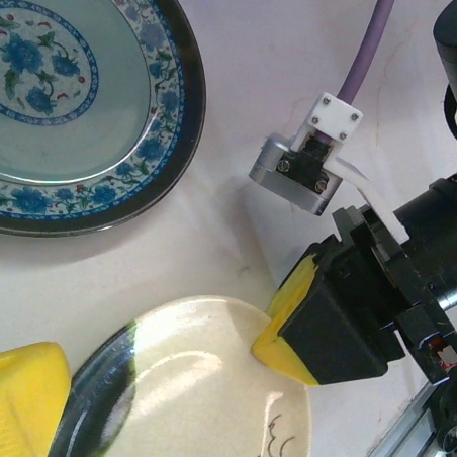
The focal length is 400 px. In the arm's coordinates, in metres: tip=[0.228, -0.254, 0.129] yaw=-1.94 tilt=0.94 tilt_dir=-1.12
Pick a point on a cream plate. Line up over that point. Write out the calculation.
Cream plate: pixel (188, 376)
Spot straight below the gripper: (94, 329)
Gap right in the image: about 0.049 m
Gap up in the image: about -0.027 m
Image right, in the arm's axes = (cos(yaw), sin(yaw)) = (cos(-1.94), sin(-1.94)) = (-0.361, -0.933)
Image up, in the arm's axes = (-sin(yaw), cos(yaw)) = (0.933, -0.361)
Move = gap right * image right + gap up * image up = 0.049 * (-0.361, -0.933) + (-0.027) * (0.933, -0.361) = (-0.043, -0.036) m
Target = tip + move = (0.228, -0.254) + (-0.043, -0.036) = (0.185, -0.290) m
Length of the move = sqrt((-0.043)^2 + (-0.036)^2) = 0.056 m
Lined up before moving (within 0.02 m)? 0.056 >= 0.02, so no
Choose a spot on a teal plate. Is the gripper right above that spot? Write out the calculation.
Teal plate: pixel (47, 93)
Spot straight below the gripper: (94, 329)
Gap right in the image: about -0.029 m
Gap up in the image: about 0.102 m
Image right, in the arm's axes = (cos(yaw), sin(yaw)) = (cos(-1.94), sin(-1.94)) = (-0.361, -0.933)
Image up, in the arm's axes = (-sin(yaw), cos(yaw)) = (0.933, -0.361)
Move = gap right * image right + gap up * image up = -0.029 * (-0.361, -0.933) + 0.102 * (0.933, -0.361) = (0.106, -0.010) m
Target = tip + move = (0.228, -0.254) + (0.106, -0.010) = (0.334, -0.264) m
Length of the move = sqrt(0.106^2 + (-0.010)^2) = 0.106 m
Lined up (within 0.02 m)? 0.106 >= 0.02, so no
